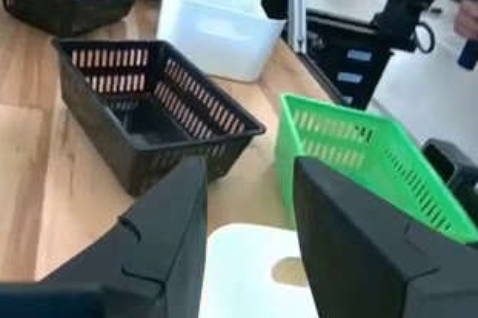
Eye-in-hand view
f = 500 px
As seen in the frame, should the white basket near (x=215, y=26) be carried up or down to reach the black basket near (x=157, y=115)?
down
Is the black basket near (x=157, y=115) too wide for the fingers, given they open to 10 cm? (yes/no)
yes
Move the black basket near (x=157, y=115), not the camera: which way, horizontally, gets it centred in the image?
right
